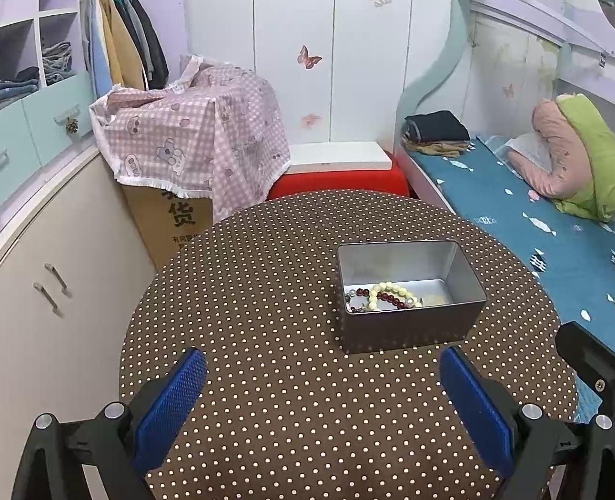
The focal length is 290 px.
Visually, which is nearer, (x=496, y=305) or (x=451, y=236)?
(x=496, y=305)

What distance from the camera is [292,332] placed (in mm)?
314

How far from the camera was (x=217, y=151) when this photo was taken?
2.717 ft

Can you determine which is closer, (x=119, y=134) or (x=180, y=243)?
(x=119, y=134)

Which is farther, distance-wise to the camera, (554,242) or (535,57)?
(535,57)

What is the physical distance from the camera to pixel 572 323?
9.1cm

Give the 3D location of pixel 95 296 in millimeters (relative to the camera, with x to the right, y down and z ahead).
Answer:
(-687, 135, 761)

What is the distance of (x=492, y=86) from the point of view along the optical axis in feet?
4.378

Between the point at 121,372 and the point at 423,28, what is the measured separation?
1.813 metres

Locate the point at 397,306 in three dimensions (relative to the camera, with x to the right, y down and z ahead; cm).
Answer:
(10.5, 6.6, 32.9)

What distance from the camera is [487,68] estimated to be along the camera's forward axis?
4.150ft

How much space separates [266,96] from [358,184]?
24.51 inches

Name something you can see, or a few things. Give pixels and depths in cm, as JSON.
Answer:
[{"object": "open rectangular metal tin", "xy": [407, 331], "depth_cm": 26.5}, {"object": "blue cover", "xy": [538, 233], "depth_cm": 88.0}, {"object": "brown polka-dot cloth", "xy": [276, 400], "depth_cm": 25.4}, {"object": "pink checked cloth", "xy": [191, 138], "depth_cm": 80.4}]

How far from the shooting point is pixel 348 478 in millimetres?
192

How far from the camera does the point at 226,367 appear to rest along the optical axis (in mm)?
283

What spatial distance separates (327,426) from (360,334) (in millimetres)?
93

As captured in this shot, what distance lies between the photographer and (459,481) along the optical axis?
6.76 inches

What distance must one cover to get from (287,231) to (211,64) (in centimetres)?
123.9
